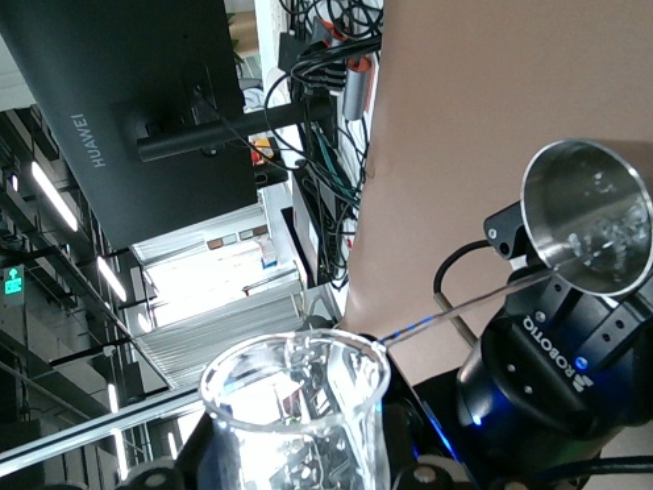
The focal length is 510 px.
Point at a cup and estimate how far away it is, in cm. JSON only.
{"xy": [292, 401], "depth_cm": 16.8}
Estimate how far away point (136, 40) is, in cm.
76.8
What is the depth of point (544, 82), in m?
0.35
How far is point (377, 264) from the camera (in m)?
0.87
